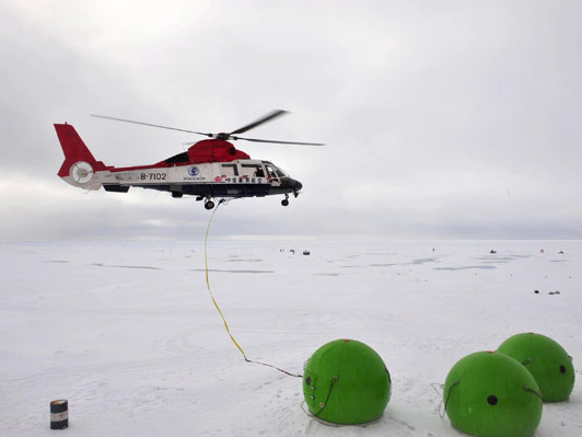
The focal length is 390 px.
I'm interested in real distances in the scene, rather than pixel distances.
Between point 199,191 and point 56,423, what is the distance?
6.95 m

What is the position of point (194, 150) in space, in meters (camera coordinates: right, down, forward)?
(-2.69, -1.89, 11.03)

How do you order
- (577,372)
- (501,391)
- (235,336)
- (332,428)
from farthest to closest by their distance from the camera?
(235,336), (577,372), (332,428), (501,391)

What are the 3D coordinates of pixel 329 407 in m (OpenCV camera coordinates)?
(0.94, 4.56, 9.50)

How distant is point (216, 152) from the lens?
11081 mm

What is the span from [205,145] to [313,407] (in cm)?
747

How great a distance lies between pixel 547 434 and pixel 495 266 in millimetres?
47091

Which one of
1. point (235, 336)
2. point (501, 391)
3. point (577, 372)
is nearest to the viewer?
point (501, 391)

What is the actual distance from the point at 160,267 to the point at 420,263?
3717cm

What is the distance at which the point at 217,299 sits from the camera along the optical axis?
2787cm

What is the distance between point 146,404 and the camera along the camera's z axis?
38.9 ft

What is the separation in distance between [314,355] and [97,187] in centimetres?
697

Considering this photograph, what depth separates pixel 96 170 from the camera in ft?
33.5

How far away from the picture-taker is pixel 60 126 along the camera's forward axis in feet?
32.6

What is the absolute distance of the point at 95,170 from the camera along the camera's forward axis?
10.2m

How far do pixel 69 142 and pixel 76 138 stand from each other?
0.61 feet

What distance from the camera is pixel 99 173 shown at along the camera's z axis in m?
10.3

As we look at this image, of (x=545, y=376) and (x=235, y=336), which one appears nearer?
(x=545, y=376)

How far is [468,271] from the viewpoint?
46.0 m

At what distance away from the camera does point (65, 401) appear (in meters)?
10.2

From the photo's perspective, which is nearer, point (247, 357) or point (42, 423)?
point (42, 423)

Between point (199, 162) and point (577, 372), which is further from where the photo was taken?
point (577, 372)

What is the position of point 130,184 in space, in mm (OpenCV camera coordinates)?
(-4292, -910, 10647)
